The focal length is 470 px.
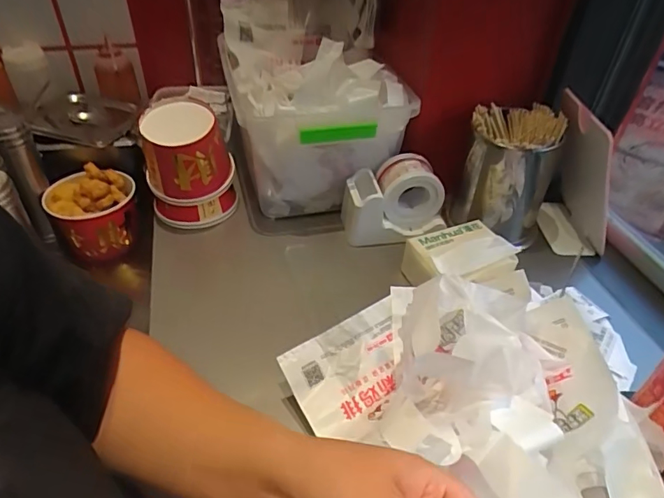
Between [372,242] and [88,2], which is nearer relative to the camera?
[372,242]

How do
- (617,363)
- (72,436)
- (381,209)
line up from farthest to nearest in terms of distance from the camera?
(381,209) → (617,363) → (72,436)

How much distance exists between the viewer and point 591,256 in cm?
69.6

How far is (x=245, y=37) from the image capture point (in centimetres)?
79.9

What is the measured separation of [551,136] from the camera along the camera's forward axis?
652mm

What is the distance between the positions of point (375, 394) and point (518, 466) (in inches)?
6.61

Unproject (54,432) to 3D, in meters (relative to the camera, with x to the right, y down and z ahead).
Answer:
(-0.142, 0.094, 0.243)

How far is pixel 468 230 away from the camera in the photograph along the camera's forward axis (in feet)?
2.104

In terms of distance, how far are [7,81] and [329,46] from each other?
22.75 inches

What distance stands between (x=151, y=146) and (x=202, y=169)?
7.3 centimetres

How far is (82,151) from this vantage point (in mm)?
763

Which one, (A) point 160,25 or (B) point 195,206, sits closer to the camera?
(B) point 195,206

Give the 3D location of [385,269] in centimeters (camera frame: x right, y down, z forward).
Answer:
(7.9, 2.9, 69.5)

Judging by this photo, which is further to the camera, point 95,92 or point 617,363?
point 95,92

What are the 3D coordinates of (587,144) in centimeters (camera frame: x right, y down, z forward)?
(35.4, -14.4, 65.7)

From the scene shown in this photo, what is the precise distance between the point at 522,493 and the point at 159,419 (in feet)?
0.831

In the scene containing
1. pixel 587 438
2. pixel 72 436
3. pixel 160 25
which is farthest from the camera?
pixel 160 25

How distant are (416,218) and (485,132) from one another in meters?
0.155

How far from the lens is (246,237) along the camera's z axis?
71.0cm

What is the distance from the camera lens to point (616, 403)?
1.305 feet

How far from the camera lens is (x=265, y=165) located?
702 mm

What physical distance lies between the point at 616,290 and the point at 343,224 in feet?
1.315

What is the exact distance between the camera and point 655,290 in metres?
0.644
